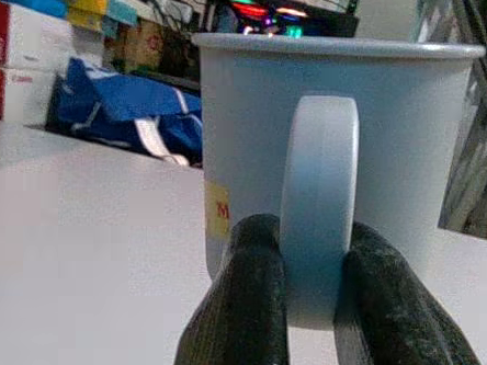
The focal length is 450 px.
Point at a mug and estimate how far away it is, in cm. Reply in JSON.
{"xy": [330, 132], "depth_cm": 8.6}
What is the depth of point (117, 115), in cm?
83.4
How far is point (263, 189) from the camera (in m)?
0.118
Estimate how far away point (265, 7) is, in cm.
122.2
